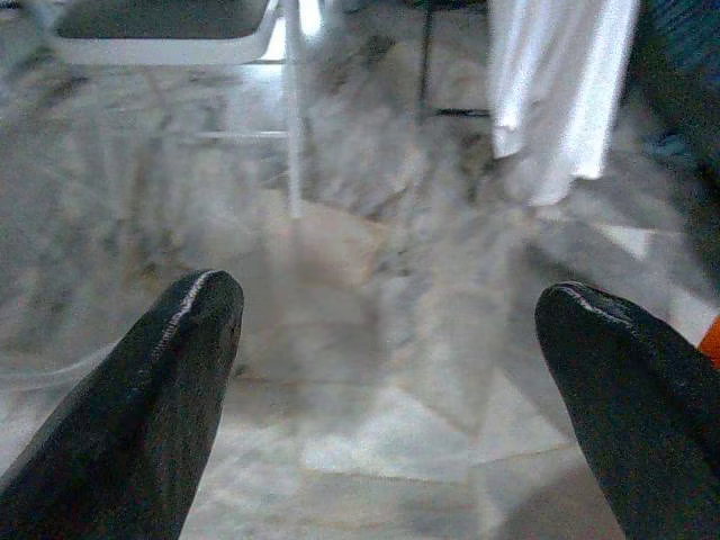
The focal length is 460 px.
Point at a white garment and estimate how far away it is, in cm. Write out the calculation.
Location: (558, 51)
Opposite edges: (489, 102), (615, 102)
Size in pixels = 615 - 489 = 126 px
Physical size ≈ 19.4 cm
Distance from the camera = focal length * physical size / size in pixels = 460 * 19.4 / 126 = 70.8 cm
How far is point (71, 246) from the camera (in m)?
0.970
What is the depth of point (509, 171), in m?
1.139
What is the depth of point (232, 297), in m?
0.095
